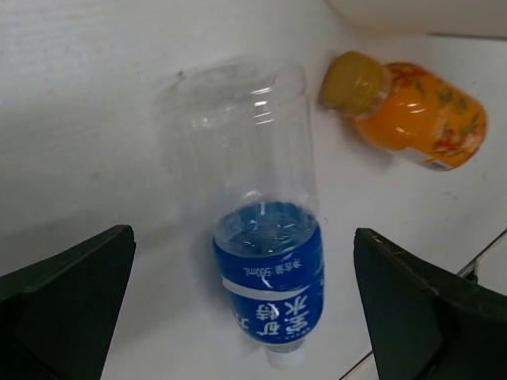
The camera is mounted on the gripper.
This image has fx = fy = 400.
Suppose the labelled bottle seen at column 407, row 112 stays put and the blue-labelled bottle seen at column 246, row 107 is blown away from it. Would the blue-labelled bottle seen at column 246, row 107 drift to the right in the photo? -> no
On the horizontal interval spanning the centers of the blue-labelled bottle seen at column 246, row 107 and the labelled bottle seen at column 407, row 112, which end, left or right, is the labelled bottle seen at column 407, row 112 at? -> right
